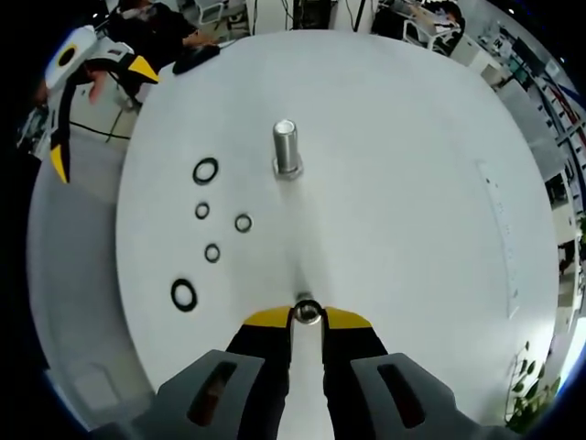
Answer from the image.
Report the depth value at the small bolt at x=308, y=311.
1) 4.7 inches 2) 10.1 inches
1
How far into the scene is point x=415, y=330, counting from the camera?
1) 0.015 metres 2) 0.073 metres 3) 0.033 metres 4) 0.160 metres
4
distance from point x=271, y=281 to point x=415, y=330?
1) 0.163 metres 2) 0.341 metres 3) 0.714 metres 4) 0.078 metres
1
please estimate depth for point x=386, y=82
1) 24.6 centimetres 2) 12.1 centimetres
1
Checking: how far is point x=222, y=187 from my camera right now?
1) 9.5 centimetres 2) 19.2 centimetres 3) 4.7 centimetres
2
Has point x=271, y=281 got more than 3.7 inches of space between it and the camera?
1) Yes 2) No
1
